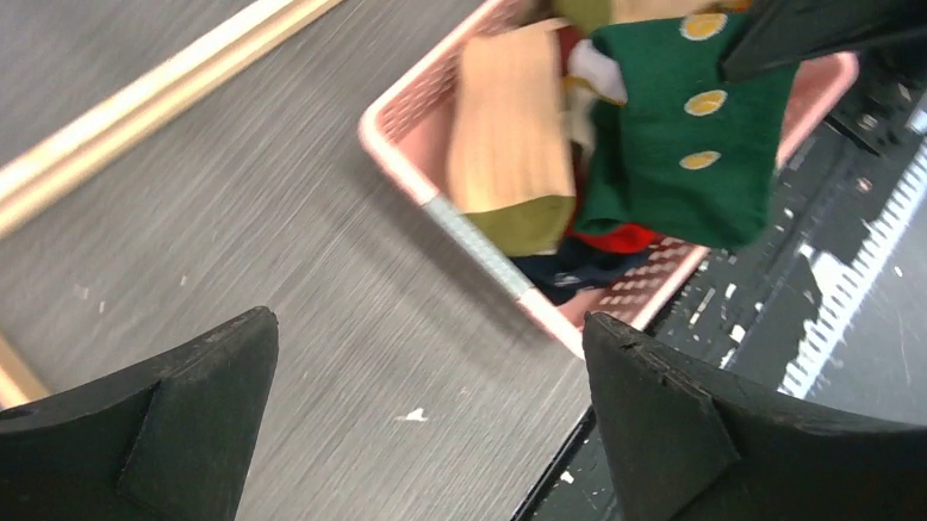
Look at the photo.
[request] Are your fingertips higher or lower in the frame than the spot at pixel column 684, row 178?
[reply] Lower
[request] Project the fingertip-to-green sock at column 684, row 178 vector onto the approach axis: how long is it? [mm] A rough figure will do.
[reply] 136 mm
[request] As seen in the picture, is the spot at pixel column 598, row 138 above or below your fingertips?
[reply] Above
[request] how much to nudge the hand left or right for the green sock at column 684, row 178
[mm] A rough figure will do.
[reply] Right by 142 mm
